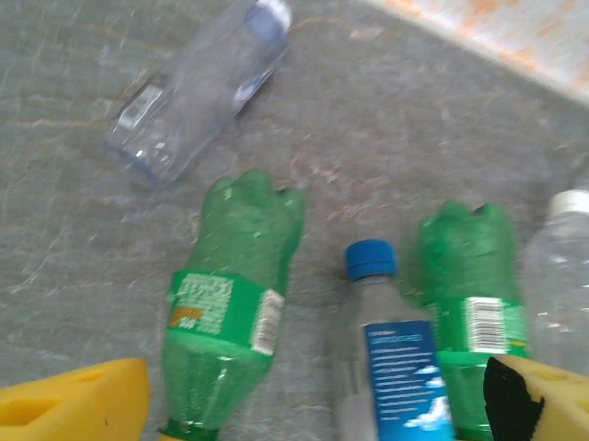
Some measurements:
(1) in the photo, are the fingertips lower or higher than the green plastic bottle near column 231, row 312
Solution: Lower.
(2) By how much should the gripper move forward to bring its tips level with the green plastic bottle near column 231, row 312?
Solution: 7.9 centimetres.
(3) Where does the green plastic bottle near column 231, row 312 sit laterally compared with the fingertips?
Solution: 3.9 centimetres to the left.
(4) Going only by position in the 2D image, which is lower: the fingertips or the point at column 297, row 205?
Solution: The fingertips.
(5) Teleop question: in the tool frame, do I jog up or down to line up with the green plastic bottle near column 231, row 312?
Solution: Down.
